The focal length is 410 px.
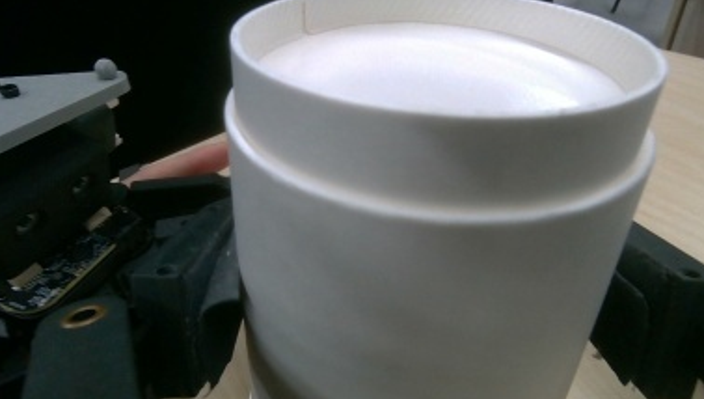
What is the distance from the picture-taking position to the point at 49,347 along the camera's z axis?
5.6 centimetres

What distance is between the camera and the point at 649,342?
0.069 meters

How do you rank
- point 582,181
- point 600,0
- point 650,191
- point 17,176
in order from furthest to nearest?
point 600,0
point 650,191
point 17,176
point 582,181

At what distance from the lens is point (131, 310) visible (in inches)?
2.65

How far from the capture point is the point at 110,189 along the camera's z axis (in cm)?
14.3

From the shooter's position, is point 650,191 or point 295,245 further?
point 650,191

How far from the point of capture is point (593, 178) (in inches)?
1.82

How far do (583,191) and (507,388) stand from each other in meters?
0.034

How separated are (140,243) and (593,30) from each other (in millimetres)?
148

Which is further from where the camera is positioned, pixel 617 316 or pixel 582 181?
pixel 617 316

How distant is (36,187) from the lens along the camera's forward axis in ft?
0.380

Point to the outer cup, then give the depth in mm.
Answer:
(418, 247), 46 mm

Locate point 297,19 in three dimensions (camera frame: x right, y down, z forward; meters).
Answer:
(-0.010, -0.034, 0.076)

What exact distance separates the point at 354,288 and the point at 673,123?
1.292 feet

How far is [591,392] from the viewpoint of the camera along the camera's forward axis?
7.63 inches

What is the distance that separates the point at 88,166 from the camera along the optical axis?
0.421ft

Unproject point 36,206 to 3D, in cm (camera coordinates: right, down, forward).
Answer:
(-8.9, 0.2, 11.6)

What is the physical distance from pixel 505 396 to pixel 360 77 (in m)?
0.057

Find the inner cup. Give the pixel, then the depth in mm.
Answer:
(446, 58), 76 mm
